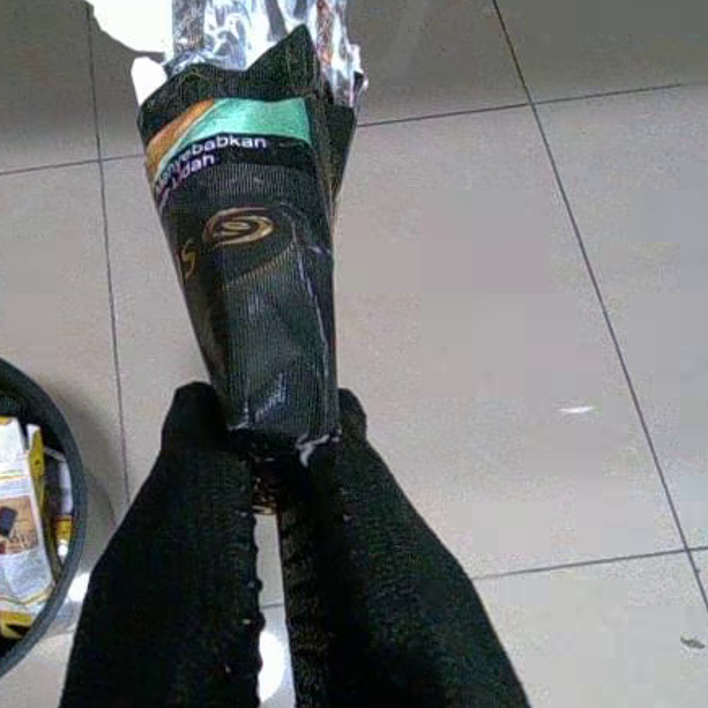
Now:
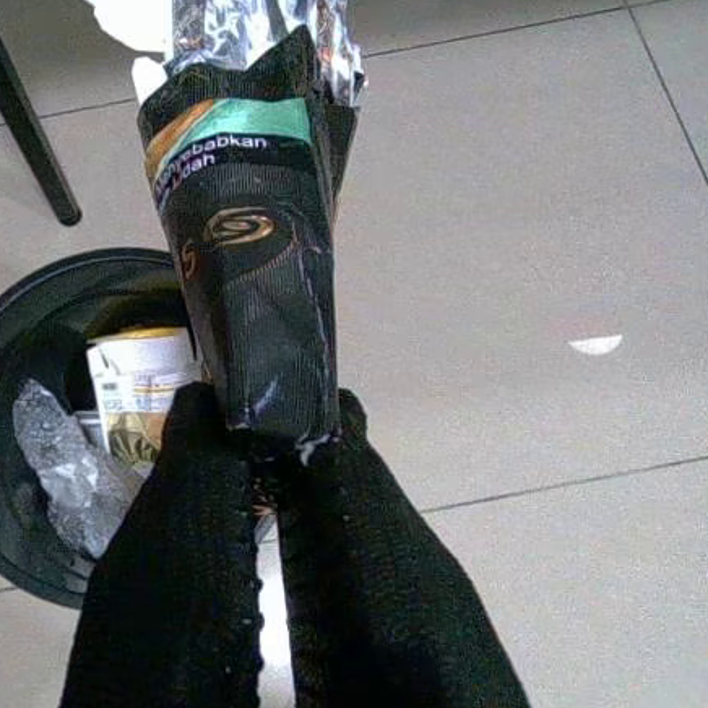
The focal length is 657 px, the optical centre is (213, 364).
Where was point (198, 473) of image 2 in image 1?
on the gripper
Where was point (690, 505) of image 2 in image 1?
[545, 622]
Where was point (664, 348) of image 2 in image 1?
[536, 455]
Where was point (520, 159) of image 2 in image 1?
[411, 252]
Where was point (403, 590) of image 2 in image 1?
on the gripper
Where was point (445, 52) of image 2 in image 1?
hidden
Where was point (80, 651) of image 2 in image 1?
on the gripper
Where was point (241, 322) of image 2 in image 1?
on the gripper
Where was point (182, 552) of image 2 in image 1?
on the gripper
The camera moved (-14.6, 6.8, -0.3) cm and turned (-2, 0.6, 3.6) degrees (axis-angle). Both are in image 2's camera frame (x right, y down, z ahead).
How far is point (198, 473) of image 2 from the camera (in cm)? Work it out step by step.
Same point in image 1: it moves with the camera, so can't triangulate
Depth by eye ~ 7.2 cm
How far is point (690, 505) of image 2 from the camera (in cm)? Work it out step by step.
Same point in image 1: (545, 622)
Lens distortion: small
Without the rotation = (545, 622) rotated by (2, -0.6, -3.6) degrees = (547, 574)
Parallax in x = 547 - 690 = -143 px
Pixels from centre = 547 - 213 = 334 px
Depth = (focal length * move right - pixels from centre * move ahead) / parallax = (657 * (-14.6) - 334 * (-0.3)) / (-143) = (-9592.2 - (-100.2)) / (-143) = -9492 / (-143) = 66.4 cm
